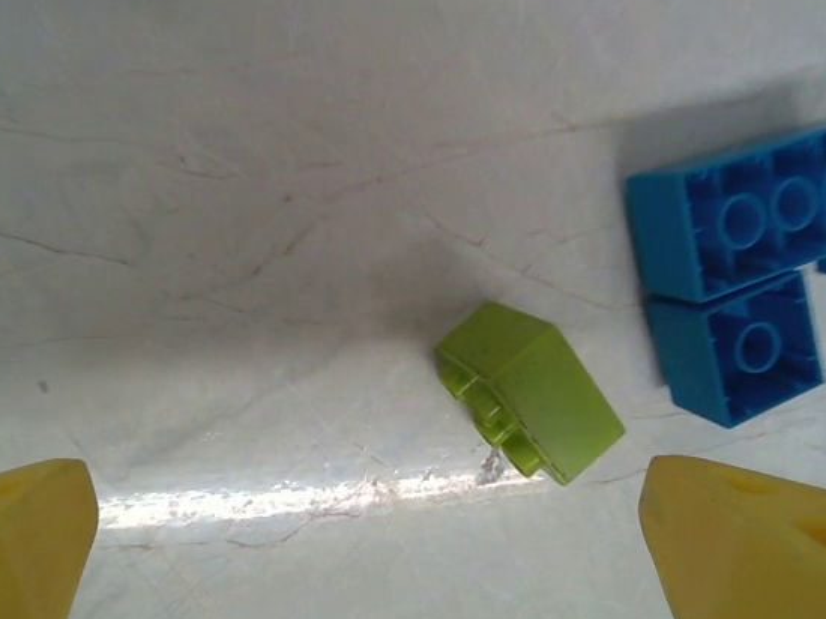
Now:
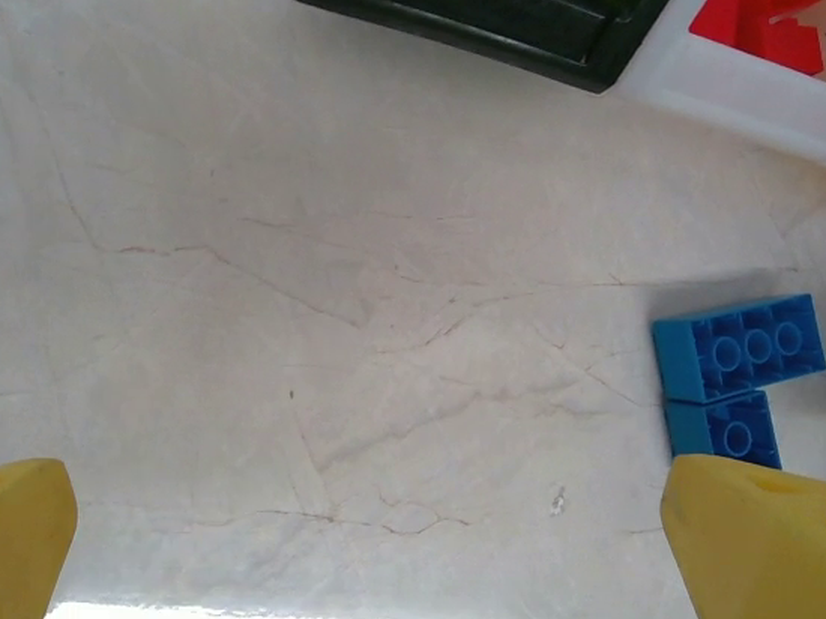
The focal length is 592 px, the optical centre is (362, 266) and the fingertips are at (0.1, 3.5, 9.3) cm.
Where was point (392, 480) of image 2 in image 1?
[232, 477]
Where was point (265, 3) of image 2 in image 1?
out of view
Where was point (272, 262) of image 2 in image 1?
out of view
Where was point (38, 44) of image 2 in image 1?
out of view
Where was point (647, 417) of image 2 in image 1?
[622, 324]
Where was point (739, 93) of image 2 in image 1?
out of view
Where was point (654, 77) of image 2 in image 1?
out of view
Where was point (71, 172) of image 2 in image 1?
out of view
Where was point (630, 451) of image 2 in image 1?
[597, 377]
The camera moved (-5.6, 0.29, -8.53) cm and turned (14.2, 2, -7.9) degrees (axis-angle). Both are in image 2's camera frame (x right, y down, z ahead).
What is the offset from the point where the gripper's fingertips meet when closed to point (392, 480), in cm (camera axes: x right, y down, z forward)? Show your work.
Same point in image 1: (232, 477)
Lens distortion: small
Without the rotation = (232, 477) rotated by (-14.2, -2, 7.9) degrees = (149, 640)
Shift in x = 149 - 392 = -243 px
Pixels from centre = 149 - 362 = -213 px
Depth = (focal length · move right - pixels from centre · move ahead) / shift = (592 · (-5.6) - (-213) · (-8.53)) / (-243) = (-3315.2 - 1816.89) / (-243) = -5132.09 / (-243) = 21.1 cm
Right of the camera = (x - centre x) · depth / focal length = (392 - 362) · 21.1 / 592 = 1.1 cm
Down from the camera = (y - centre y) · depth / focal length = (480 - 266) · 21.1 / 592 = 7.6 cm
Offset = (right, down, depth) - fingertips = (1.1, 7.6, 21.1) - (0.1, 3.5, 9.3) = (1.0, 4.1, 11.8) cm
Would the fingertips close on that exact spot? no
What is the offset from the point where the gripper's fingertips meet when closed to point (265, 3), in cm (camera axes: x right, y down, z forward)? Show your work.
Same point in image 1: out of view, so can't triangulate
Depth by eye ≈ 21.6 cm
Right of the camera = (x - centre x) · depth / focal length = (265 - 362) · 21.6 / 592 = -3.5 cm
Down from the camera = (y - centre y) · depth / focal length = (3 - 266) · 21.6 / 592 = -9.6 cm
Offset = (right, down, depth) - fingertips = (-3.5, -9.6, 21.6) - (0.1, 3.5, 9.3) = (-3.6, -13.1, 12.3) cm
Would the fingertips close on that exact spot? no
